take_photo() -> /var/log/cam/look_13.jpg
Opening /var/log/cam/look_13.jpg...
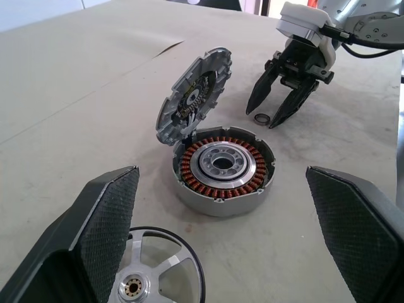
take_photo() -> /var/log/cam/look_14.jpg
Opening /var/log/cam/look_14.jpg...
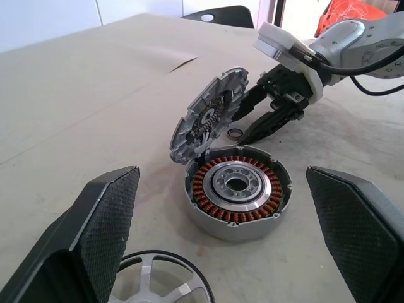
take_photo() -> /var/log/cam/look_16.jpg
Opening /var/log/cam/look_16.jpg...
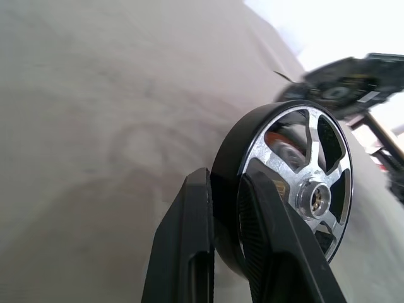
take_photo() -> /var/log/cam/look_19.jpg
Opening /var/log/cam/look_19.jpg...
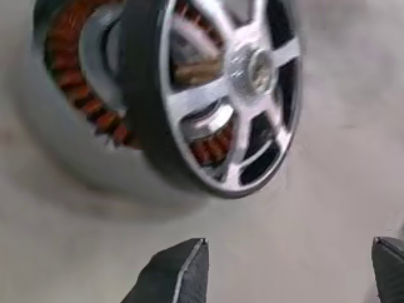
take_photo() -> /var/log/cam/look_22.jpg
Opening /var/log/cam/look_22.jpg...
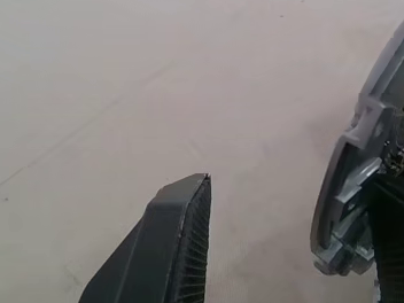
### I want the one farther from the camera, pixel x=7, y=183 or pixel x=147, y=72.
pixel x=147, y=72

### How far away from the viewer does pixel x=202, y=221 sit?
about 3.7 inches

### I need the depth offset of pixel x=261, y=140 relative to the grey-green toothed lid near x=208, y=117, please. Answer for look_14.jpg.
about 3.9 inches

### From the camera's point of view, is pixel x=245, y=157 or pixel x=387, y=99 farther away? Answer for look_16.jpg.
pixel x=387, y=99

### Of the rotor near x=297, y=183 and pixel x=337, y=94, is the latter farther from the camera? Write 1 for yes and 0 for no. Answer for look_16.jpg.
1

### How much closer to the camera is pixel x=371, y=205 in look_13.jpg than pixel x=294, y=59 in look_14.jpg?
7.2 inches

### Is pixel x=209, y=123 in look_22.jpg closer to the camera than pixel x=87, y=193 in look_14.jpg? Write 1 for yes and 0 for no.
0

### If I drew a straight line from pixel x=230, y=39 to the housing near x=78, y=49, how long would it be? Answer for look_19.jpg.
about 2.0 inches

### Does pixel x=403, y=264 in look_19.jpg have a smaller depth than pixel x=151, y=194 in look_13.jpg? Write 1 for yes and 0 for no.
1

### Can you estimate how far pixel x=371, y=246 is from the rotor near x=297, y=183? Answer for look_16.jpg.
about 9.5 inches

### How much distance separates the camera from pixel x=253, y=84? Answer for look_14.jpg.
about 15.9 inches

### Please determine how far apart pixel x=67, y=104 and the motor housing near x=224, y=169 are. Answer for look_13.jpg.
about 9.6 inches

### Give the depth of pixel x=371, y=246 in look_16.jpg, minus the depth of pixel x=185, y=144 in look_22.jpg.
1.6 inches

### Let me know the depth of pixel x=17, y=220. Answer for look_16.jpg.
about 3.2 inches

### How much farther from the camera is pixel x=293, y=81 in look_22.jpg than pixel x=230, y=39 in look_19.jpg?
3.2 inches

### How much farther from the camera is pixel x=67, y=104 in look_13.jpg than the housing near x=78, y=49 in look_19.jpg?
6.4 inches

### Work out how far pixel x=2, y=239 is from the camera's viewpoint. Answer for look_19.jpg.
about 6.3 inches

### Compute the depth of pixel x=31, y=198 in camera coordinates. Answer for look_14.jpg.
about 9.4 inches

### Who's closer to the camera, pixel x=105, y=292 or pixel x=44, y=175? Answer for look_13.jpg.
pixel x=105, y=292

